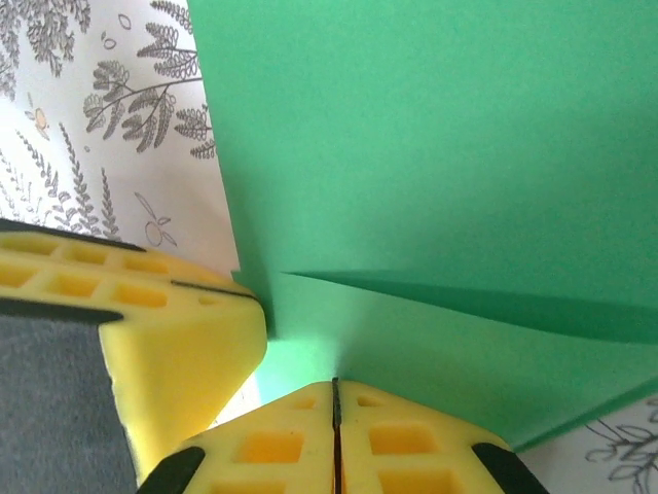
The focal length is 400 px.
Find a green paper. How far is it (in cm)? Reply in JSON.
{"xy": [524, 383], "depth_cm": 6.5}
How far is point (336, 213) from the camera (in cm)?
8.0
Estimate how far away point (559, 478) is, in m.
0.068
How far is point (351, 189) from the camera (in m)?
0.076
